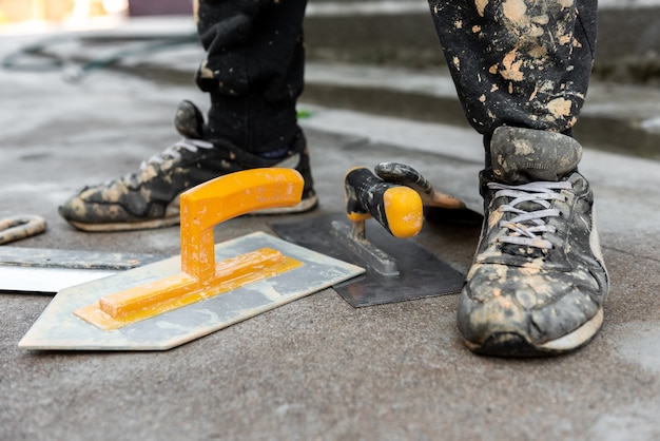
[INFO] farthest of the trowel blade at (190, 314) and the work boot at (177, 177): The work boot
